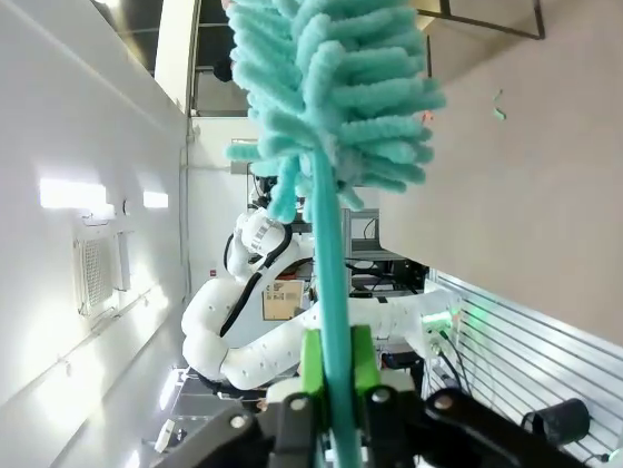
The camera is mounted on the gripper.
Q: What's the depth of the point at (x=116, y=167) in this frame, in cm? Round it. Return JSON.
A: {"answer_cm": 341}
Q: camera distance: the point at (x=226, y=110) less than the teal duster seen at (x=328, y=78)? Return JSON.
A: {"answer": false}
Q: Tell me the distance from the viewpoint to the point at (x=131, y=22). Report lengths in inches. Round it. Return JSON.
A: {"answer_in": 210}
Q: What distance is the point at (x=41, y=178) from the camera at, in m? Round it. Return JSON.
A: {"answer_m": 2.12}
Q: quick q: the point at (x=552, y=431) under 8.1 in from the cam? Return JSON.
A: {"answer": false}
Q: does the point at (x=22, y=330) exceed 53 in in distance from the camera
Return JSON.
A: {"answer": true}
